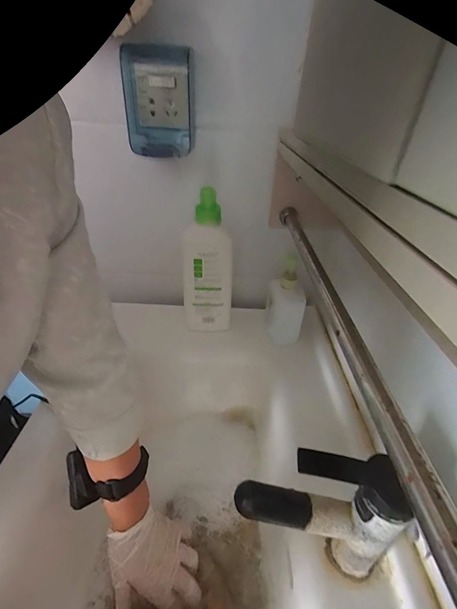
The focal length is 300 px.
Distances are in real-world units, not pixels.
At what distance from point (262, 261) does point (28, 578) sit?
0.582 metres

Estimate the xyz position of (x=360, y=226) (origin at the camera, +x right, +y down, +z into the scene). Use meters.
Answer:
(0.073, -0.043, 0.164)

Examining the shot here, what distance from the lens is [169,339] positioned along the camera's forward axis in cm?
65.9

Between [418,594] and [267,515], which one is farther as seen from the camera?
[418,594]

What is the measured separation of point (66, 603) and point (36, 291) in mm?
393

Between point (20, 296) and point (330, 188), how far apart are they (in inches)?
9.73

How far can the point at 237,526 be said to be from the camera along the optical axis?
17.34 inches

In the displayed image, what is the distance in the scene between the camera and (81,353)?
0.308 metres

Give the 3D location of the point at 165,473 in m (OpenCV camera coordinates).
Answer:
(-0.104, 0.280, 0.489)

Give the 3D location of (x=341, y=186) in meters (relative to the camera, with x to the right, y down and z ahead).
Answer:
(0.074, -0.078, 0.195)

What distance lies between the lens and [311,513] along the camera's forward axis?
0.254 m

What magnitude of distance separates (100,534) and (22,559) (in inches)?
3.58

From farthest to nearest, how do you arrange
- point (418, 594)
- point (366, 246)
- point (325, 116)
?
point (418, 594) → point (325, 116) → point (366, 246)

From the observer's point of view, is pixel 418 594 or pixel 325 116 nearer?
pixel 325 116

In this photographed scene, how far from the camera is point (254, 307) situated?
672 millimetres

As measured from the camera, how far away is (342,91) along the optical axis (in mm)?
200

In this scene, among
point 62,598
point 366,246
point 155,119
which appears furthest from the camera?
point 155,119

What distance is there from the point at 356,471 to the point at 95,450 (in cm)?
27.8

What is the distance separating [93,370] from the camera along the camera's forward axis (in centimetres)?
32.4

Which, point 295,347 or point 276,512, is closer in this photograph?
point 276,512

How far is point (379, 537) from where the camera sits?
248 mm

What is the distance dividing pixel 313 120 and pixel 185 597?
554 mm

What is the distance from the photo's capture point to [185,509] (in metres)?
0.453
